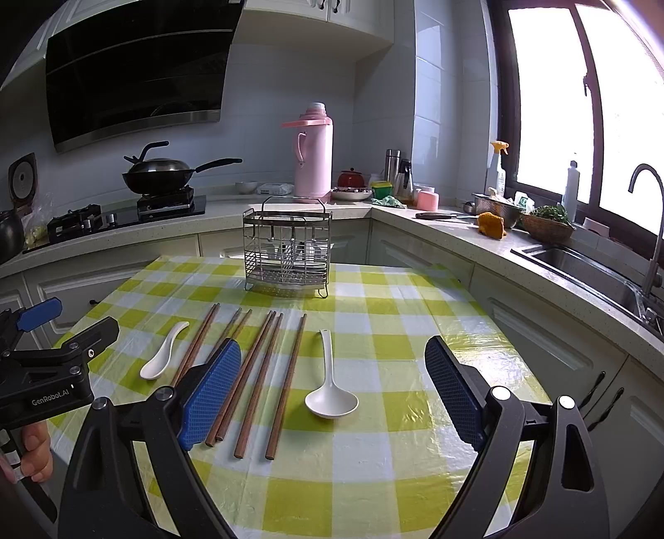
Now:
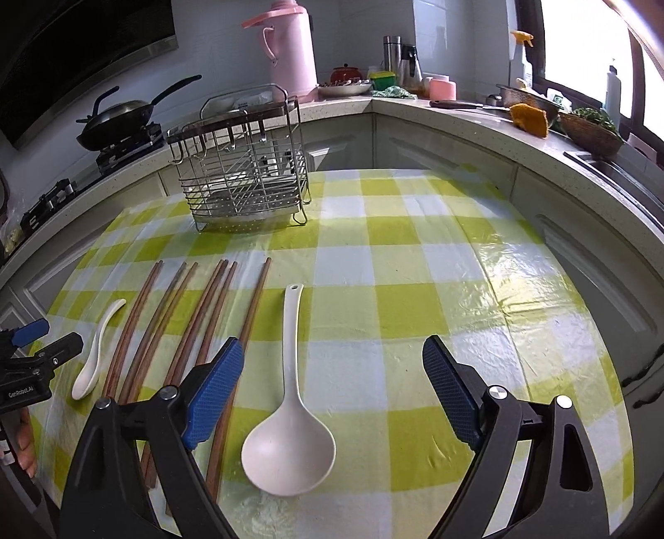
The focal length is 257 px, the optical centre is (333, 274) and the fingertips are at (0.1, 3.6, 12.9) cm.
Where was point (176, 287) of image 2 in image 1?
[236, 322]
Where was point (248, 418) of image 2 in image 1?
[300, 394]
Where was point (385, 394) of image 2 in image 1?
[380, 384]
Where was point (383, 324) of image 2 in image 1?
[377, 352]
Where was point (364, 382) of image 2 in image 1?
[367, 378]
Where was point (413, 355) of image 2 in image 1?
[396, 367]
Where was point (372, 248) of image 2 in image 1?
[369, 315]
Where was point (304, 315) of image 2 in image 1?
[331, 346]
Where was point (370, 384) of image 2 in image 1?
[371, 379]
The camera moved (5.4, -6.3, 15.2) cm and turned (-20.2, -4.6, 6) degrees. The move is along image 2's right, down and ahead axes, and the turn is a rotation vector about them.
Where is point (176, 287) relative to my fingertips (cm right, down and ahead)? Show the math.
In image 1: (236, 322)
Lens distortion: too large to triangulate
Estimated depth ≈ 25.1 cm
Right of the camera ≈ -17.8 cm
Down from the camera ≈ 1.5 cm
From the fingertips = (right, down, depth) - fingertips = (-17.8, 1.5, 25.1) - (0.1, 3.6, 12.9) = (-17.9, -2.1, 12.2) cm
If I closed now, would that point be between the fingertips? no
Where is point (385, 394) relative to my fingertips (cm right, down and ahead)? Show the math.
In image 1: (380, 384)
Lens distortion: small
Without the rotation = (380, 384) rotated by (20.2, 4.6, -6) degrees = (403, 282)
Shift in y = 282 - 394 = -112 px
Pixels from centre = 282 - 274 = 8 px
Depth = (focal length * move down - pixels from centre * move ahead) / shift = (257 * (-6.3) - 8 * 15.2) / (-112) = (-1619.1 - 121.6) / (-112) = -1740.7 / (-112) = 15.5 cm
Right of the camera ≈ 3.5 cm
Down from the camera ≈ 8.0 cm
From the fingertips = (right, down, depth) - fingertips = (3.5, 8.0, 15.5) - (0.1, 3.6, 12.9) = (3.4, 4.4, 2.6) cm
If I closed now, would that point be between the fingertips? no
